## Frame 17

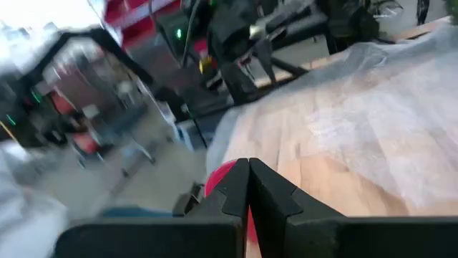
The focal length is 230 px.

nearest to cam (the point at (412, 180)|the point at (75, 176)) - The point at (412, 180)
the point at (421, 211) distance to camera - 27.9 centimeters
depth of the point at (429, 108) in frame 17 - 40.6 centimeters
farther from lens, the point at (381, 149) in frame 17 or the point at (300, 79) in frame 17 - The point at (300, 79) in frame 17
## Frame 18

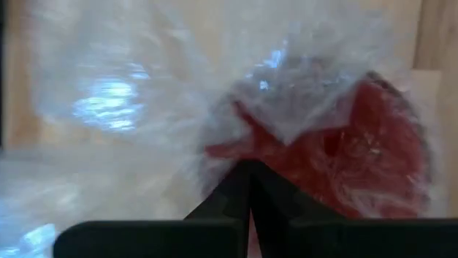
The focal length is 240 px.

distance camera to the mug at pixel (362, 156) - 17.7 centimeters
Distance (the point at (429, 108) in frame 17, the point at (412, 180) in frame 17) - 17.6 centimeters
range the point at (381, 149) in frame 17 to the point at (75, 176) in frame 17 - 377.1 centimeters
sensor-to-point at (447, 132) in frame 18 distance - 16.9 centimeters
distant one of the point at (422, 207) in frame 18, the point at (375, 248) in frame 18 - The point at (422, 207) in frame 18
